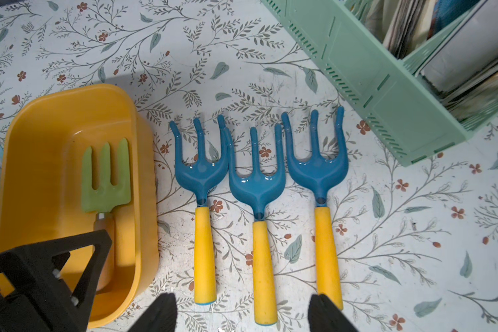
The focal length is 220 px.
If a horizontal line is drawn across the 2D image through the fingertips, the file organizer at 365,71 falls above it.
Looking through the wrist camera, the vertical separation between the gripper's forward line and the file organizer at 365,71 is 78 millimeters up.
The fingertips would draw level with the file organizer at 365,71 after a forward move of 204 millimeters.
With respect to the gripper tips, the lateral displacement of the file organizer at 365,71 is 129 millimeters right.
